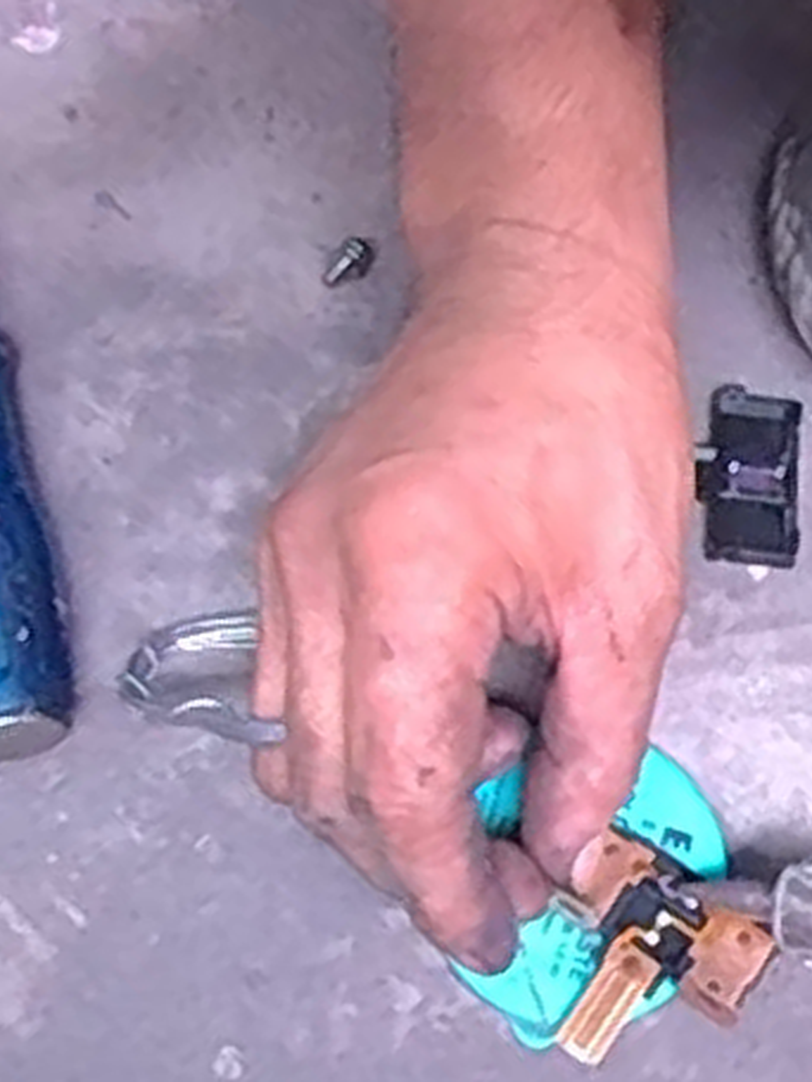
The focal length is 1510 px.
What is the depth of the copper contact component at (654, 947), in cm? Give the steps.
Edges: (604, 829), (603, 1060)
True span ≈ 4.7 cm
Apparent span = √((604 − 603)² + (1060 − 829)²) = 231 px
Distance from the camera = focal length × true span / apparent span = 1510 × 4.7 / 231 = 30.7 cm
